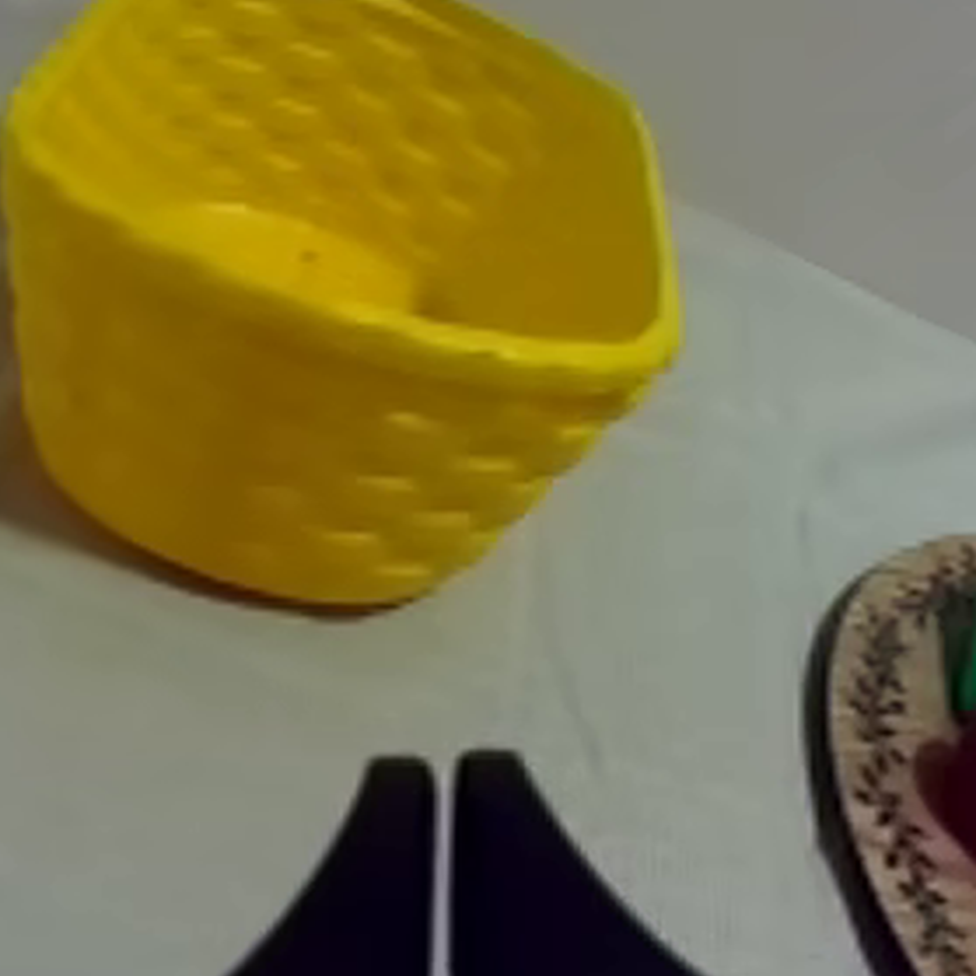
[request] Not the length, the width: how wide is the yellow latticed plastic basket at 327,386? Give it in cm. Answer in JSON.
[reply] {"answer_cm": 17.3}
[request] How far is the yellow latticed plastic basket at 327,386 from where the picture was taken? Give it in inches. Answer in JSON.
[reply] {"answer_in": 12.9}
